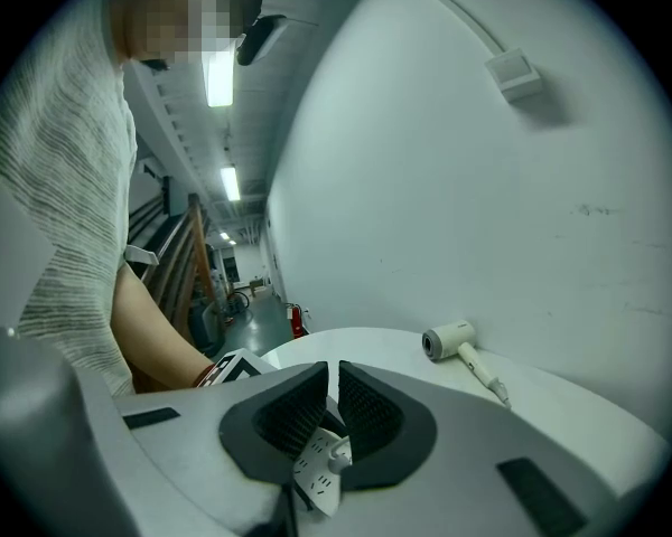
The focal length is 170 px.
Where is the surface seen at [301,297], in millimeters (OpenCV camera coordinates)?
(-387, 323, 1863)

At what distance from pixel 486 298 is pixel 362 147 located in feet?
2.118

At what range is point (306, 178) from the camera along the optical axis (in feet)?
3.745

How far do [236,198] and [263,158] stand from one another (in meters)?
0.882

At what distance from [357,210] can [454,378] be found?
65.3 cm

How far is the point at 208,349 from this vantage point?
1510 millimetres

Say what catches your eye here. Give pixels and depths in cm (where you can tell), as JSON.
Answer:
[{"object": "strip", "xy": [318, 467]}, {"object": "hair dryer", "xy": [450, 340], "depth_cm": 31.6}]

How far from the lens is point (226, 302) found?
2.857m

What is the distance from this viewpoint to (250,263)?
406.7 centimetres

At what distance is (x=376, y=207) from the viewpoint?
1.926 ft

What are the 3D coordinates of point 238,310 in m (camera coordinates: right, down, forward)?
(-2.052, 0.870, 3.163)

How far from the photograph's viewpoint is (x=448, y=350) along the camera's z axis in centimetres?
31.2

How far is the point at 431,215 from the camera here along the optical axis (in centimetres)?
40.4

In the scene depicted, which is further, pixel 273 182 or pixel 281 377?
pixel 273 182

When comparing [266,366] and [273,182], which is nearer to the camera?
[266,366]

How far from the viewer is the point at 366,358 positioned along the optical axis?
0.404 metres

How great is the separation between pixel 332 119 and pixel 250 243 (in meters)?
4.052

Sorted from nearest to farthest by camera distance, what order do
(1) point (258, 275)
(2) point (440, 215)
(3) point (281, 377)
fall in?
1. (3) point (281, 377)
2. (2) point (440, 215)
3. (1) point (258, 275)
